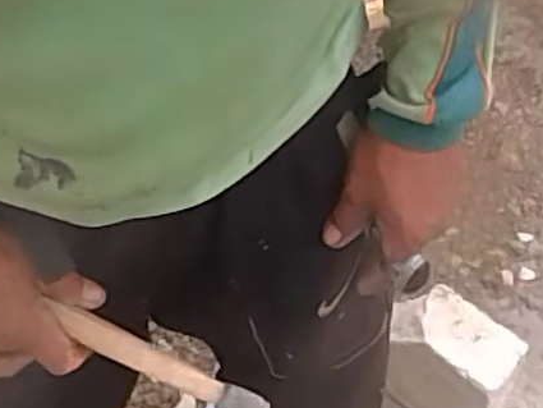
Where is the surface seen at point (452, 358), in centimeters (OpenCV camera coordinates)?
(24.0, 20.6, 109.2)

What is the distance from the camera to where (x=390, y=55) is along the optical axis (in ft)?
1.746

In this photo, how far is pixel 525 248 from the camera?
57.03 inches

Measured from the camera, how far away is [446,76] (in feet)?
1.728

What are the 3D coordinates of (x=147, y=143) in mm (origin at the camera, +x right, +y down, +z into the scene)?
(-61, -30, 394)

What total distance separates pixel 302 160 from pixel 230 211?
0.060 m

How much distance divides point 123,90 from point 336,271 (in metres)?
0.310

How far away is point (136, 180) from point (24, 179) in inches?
2.67

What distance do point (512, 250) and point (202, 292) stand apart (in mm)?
956

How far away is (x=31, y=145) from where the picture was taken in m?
0.421

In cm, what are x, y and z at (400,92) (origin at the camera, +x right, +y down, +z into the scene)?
(8.3, -7.2, 53.3)

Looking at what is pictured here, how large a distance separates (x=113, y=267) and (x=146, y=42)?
26.3 cm

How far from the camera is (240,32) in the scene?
349 mm

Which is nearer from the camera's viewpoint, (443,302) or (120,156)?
(120,156)

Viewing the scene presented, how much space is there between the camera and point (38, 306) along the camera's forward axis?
1.738 ft

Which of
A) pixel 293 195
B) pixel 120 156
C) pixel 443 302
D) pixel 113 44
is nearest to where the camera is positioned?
pixel 113 44

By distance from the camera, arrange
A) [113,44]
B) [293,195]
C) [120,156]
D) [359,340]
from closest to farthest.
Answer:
[113,44]
[120,156]
[293,195]
[359,340]

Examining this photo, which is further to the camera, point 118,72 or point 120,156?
point 120,156

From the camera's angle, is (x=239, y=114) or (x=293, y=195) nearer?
(x=239, y=114)

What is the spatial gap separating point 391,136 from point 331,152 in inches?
2.10

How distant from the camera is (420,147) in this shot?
0.539m

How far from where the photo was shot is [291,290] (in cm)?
63.5

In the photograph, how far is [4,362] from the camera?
1.900ft
